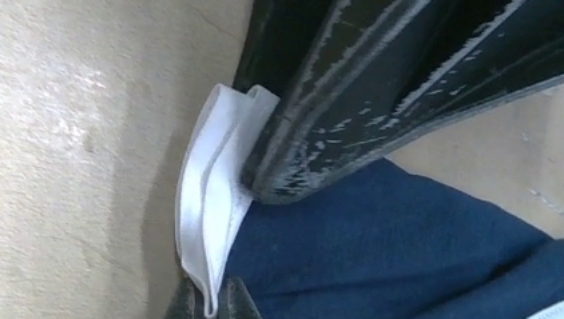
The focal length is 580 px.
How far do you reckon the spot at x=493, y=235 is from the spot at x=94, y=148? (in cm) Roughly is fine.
13 centimeters
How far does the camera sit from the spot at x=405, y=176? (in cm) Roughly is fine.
18 centimeters
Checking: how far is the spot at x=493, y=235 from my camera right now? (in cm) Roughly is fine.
19 centimeters
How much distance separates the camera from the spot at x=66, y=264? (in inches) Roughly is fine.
5 inches
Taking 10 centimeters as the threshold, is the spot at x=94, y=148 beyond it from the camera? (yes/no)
yes
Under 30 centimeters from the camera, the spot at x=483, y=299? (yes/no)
yes
